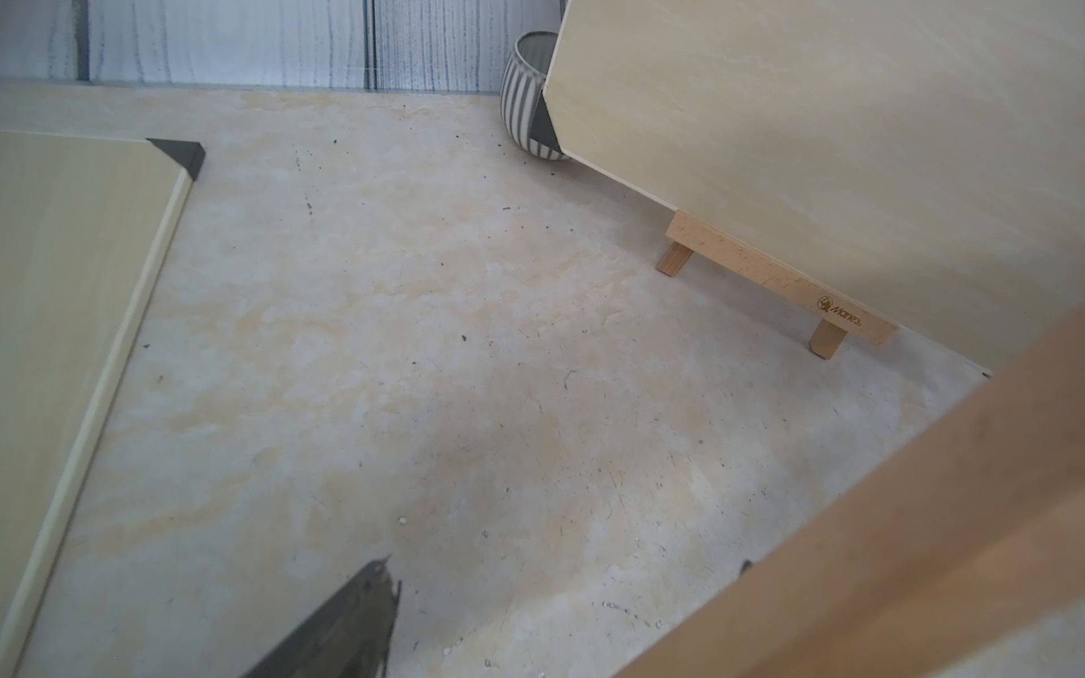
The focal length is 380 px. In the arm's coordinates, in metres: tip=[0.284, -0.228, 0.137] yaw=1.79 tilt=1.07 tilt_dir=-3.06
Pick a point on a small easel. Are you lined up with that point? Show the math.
Small easel: at (781, 281)
Spot straight below the gripper: (499, 600)
Error right in the image ≈ 0.200 m
Error up in the image ≈ 0.203 m
Image right, in the arm's axes = (cos(yaw), sin(yaw)) = (cos(1.79), sin(1.79)) = (-0.217, 0.976)
Image up, in the arm's axes = (-sin(yaw), cos(yaw)) = (-0.976, -0.217)
Move = error right × image right + error up × image up = 0.200 × (-0.217, 0.976) + 0.203 × (-0.976, -0.217) = (-0.242, 0.151) m
New position = tip + move = (0.284, -0.228) + (-0.242, 0.151) = (0.042, -0.077) m
Length of the move = √((-0.242)² + 0.151²) = 0.285 m
Lined up (within 0.02 m)? 0.285 ≥ 0.02, so no
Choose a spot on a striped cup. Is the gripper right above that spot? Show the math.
Striped cup: at (524, 100)
Spot straight below the gripper: (499, 600)
Error right in the image ≈ -0.014 m (measured in the arm's xy plane; from this camera angle, the point appears right of the landing spot)
Error up in the image ≈ 0.349 m
Image right, in the arm's axes = (cos(yaw), sin(yaw)) = (cos(1.79), sin(1.79)) = (-0.217, 0.976)
Image up, in the arm's axes = (-sin(yaw), cos(yaw)) = (-0.976, -0.217)
Move = error right × image right + error up × image up = -0.014 × (-0.217, 0.976) + 0.349 × (-0.976, -0.217) = (-0.338, -0.089) m
New position = tip + move = (0.284, -0.228) + (-0.338, -0.089) = (-0.054, -0.317) m
Length of the move = √((-0.338)² + (-0.089)²) = 0.350 m
Lined up (within 0.02 m)? 0.350 ≥ 0.02, so no
